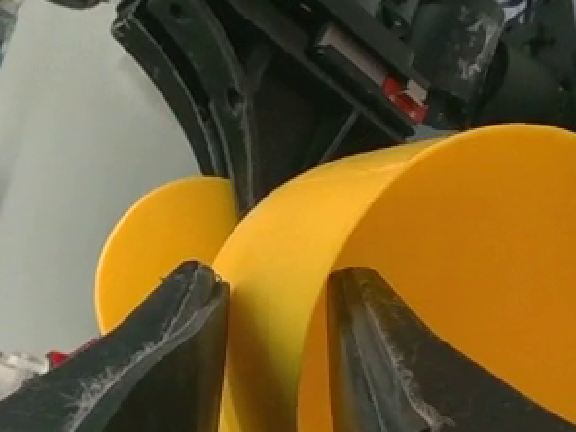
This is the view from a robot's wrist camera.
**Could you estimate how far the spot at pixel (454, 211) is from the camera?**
14.5cm

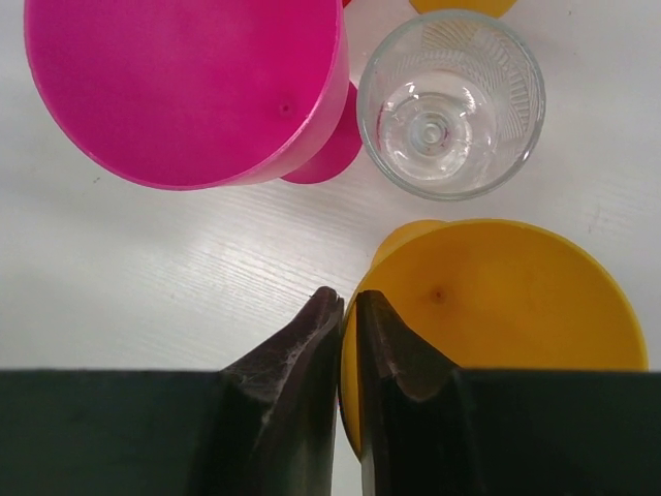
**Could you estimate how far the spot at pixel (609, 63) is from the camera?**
24.9cm

